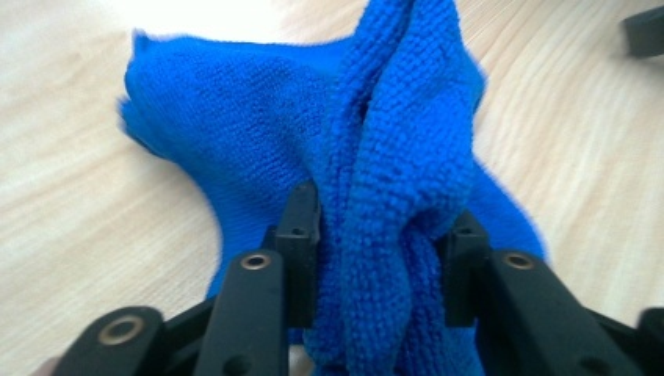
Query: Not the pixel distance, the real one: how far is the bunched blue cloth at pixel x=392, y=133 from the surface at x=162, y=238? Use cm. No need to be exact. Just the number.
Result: 10
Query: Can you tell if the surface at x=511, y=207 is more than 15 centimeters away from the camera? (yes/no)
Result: no
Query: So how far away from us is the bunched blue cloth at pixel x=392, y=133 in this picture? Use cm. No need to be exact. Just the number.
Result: 7
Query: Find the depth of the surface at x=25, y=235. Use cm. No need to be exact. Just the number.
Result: 13
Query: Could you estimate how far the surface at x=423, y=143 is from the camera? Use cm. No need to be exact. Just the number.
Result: 7
